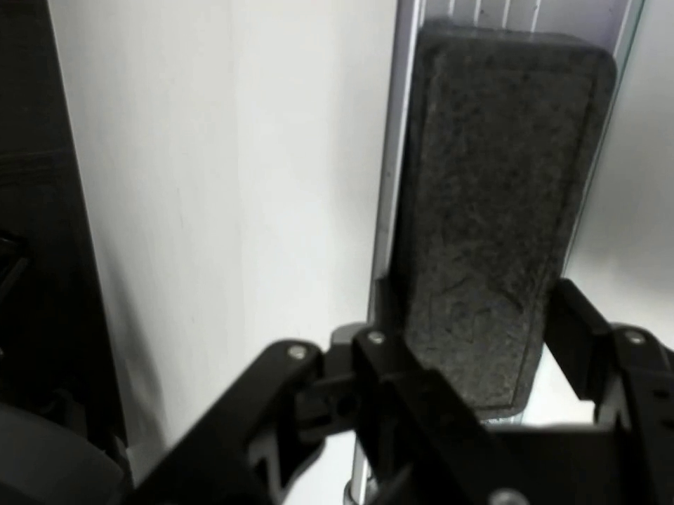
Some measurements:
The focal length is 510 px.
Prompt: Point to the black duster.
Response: (496, 203)

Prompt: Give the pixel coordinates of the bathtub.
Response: I don't see the bathtub anywhere in the frame.

